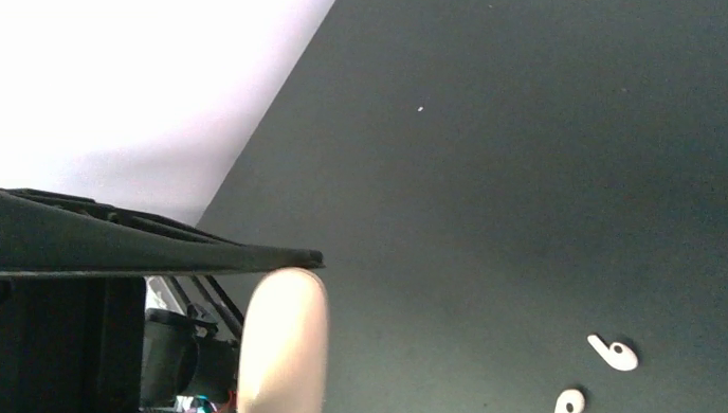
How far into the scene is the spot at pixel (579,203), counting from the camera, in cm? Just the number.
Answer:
35.9
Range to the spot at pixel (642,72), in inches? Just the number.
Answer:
14.5
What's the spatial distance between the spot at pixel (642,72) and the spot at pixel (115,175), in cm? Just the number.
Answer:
65.6
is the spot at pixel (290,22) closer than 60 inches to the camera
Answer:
Yep
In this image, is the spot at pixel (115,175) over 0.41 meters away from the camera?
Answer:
Yep
